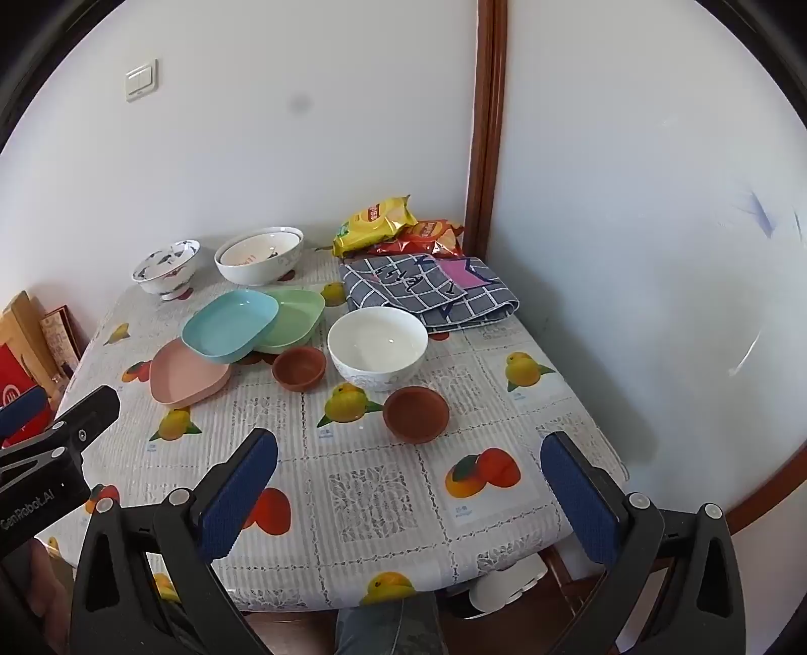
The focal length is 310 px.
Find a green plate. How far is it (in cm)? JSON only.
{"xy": [301, 306], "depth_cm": 50.6}
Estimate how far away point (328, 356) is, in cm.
43.0
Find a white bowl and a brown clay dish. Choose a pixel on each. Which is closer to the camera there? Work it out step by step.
White bowl: pixel (377, 346), depth: about 41.6 cm
Brown clay dish: pixel (416, 412), depth: about 34.3 cm
Depths: 34.3 < 41.6
Closer: brown clay dish
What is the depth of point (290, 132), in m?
0.532
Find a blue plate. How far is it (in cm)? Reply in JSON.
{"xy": [228, 326], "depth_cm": 41.9}
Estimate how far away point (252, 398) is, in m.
0.367
